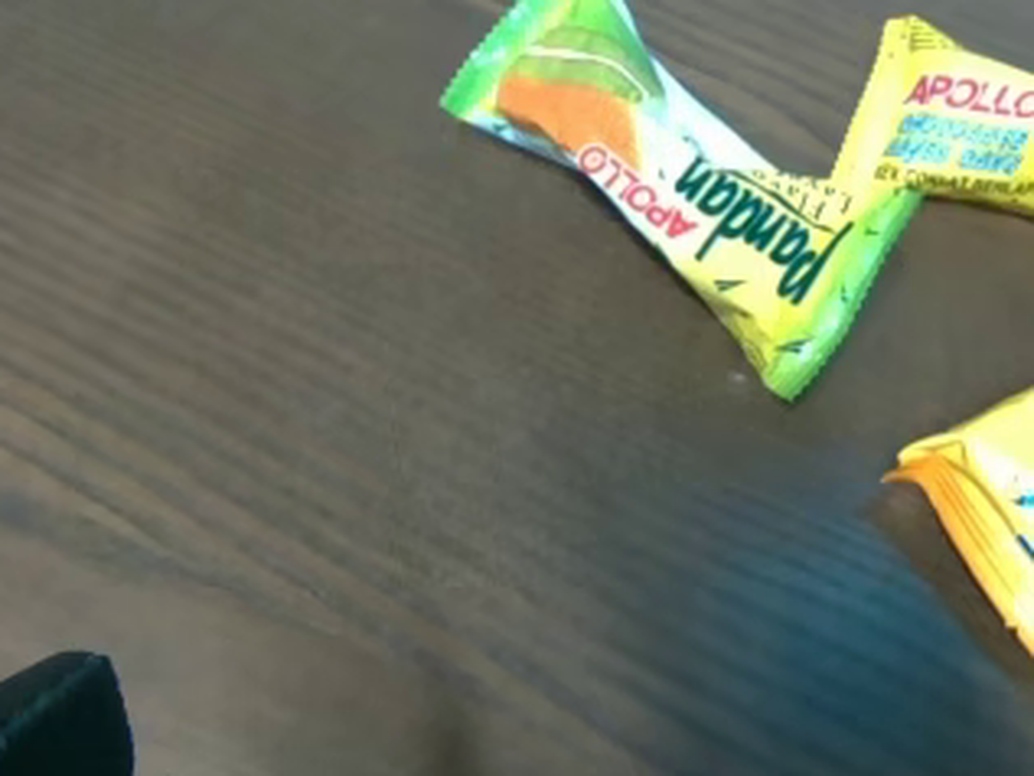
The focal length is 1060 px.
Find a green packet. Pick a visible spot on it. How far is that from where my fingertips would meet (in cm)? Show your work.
Where the fingertips would meet: at (596, 716), depth: about 9.5 cm
Green packet: at (774, 239), depth: about 24.0 cm
Forward = object depth - fingertip depth = 24.0 - 9.5 = 14.5 cm
Right of the fingertips: about 3.9 cm
Down from the fingertips: about -5.7 cm
Straight-line distance = sqrt(forward^2 + right^2 + down^2) = sqrt(14.5^2 + 3.9^2 + (-5.7)^2) = 16.1 cm
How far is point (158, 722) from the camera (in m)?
0.188
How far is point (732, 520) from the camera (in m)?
0.230
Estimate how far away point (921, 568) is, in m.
0.231
